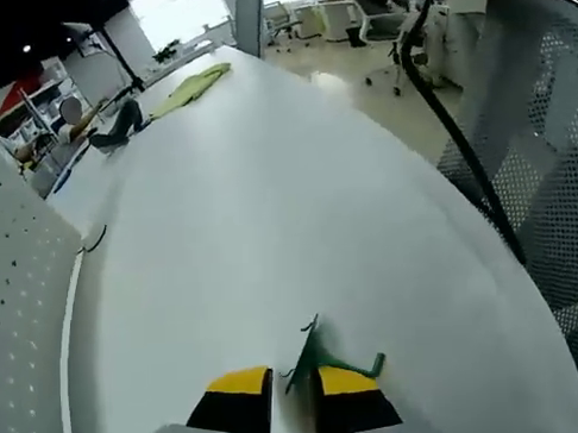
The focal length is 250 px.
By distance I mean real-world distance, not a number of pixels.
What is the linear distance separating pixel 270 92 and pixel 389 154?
257 millimetres

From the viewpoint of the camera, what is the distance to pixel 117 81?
3453 mm

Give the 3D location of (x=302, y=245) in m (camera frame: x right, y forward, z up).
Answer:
(0.009, 0.169, -0.020)

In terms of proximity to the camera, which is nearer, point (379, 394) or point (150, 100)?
point (379, 394)

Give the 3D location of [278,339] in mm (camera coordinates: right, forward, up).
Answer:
(-6, 132, -70)

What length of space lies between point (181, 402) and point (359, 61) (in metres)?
3.218

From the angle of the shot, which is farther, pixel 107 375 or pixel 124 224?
pixel 124 224

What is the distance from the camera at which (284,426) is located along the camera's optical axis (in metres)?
0.097

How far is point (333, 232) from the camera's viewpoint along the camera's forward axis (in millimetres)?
167

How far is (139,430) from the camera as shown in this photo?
0.107 meters

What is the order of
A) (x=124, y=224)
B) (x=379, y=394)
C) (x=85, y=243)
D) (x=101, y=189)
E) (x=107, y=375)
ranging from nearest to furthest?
(x=379, y=394)
(x=107, y=375)
(x=124, y=224)
(x=85, y=243)
(x=101, y=189)

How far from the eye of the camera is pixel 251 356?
12.9 cm

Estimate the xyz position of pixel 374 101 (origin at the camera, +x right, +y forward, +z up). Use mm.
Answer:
(668, 1781, 932)

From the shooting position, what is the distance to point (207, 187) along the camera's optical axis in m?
0.252

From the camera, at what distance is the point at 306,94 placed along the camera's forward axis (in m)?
0.329

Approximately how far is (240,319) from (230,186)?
0.442 ft

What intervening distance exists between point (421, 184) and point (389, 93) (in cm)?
205.8

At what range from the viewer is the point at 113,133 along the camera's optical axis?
1.765 feet

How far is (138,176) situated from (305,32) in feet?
16.301

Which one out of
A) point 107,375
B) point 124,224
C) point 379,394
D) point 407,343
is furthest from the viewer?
point 124,224

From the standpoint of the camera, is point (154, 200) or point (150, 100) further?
point (150, 100)

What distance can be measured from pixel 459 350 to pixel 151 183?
1.225 feet

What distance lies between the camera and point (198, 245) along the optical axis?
20.1cm
